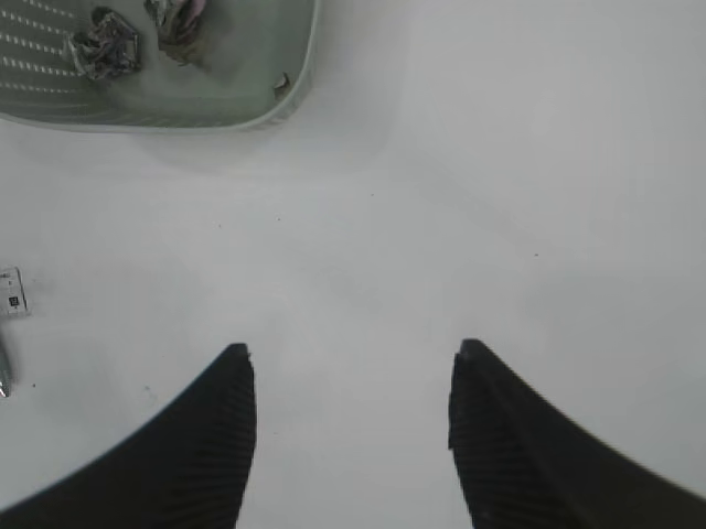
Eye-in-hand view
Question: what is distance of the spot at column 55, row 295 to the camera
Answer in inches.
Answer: Measured from the camera, the spot at column 55, row 295 is 12.6 inches away.

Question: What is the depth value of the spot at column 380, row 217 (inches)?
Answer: The camera sees the spot at column 380, row 217 at a depth of 12.3 inches.

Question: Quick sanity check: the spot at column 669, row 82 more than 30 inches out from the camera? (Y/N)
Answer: N

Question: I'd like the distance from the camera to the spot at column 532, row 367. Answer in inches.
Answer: The distance from the camera to the spot at column 532, row 367 comes out to 12.6 inches.

